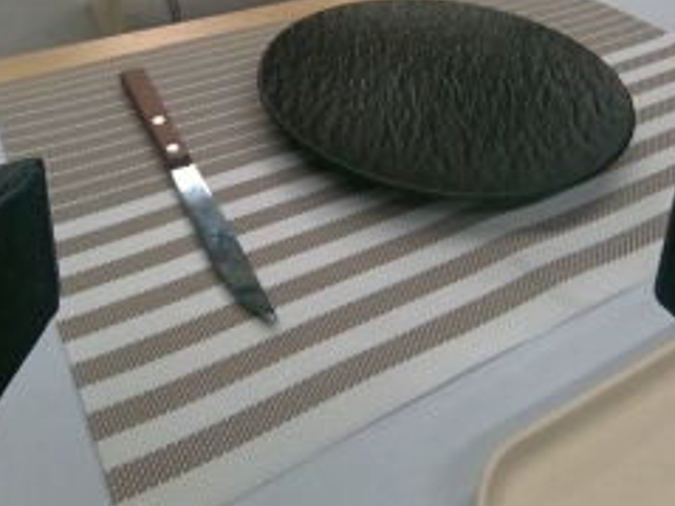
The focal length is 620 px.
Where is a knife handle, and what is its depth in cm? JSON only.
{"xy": [134, 77], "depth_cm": 36.9}
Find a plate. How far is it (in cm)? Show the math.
Position in the image: (433, 91)
Opposite edges: (261, 61), (632, 135)
Apparent size = sqrt((632 - 261)**2 + (135 - 61)**2) = 378 px
Real size ~ 20.2 cm
Depth = focal length * real size / apparent size = 620 * 20.2 / 378 = 33.1 cm
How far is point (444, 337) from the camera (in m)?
0.241
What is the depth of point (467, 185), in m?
0.286
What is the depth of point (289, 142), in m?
0.339
